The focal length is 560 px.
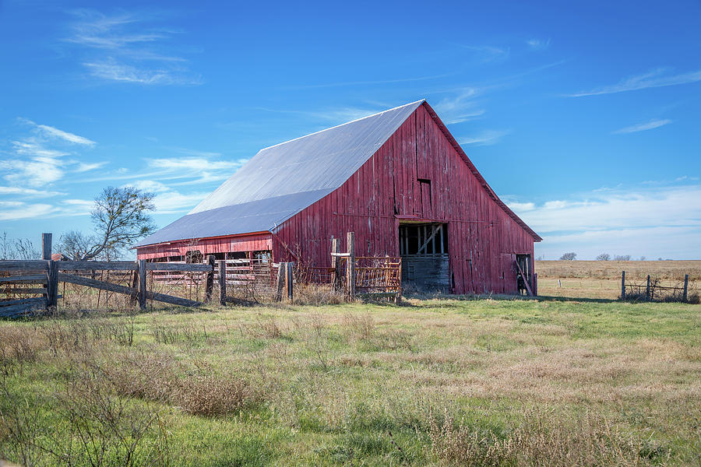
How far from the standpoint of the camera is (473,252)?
30.9m

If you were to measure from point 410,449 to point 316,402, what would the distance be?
152 centimetres

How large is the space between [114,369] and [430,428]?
13.6 feet

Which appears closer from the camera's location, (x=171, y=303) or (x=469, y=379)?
(x=469, y=379)

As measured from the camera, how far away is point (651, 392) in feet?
24.1

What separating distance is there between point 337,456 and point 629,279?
193 ft

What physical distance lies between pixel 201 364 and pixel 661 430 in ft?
18.8

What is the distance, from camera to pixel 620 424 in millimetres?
5824

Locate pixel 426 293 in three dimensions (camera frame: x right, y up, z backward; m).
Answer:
(3.85, -3.02, -28.52)

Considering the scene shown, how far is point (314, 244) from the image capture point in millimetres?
25359

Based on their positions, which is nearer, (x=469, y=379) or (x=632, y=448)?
(x=632, y=448)

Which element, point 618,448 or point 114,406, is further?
point 114,406

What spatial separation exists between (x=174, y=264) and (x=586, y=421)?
48.2ft

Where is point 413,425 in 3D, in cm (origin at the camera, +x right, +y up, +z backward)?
(64, -193, -565)

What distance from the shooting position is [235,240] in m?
27.0

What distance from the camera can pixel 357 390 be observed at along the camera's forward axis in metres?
7.06

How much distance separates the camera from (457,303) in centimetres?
2170

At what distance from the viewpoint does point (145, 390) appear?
657 cm

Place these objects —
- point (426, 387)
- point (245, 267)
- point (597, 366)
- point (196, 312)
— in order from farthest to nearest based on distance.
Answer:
point (245, 267), point (196, 312), point (597, 366), point (426, 387)

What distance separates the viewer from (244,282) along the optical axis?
24.8 m

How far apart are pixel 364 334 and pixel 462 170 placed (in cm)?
2098

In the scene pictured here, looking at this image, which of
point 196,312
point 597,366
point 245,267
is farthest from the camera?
point 245,267

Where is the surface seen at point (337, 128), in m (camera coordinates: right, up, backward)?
(-0.84, 6.89, -36.72)
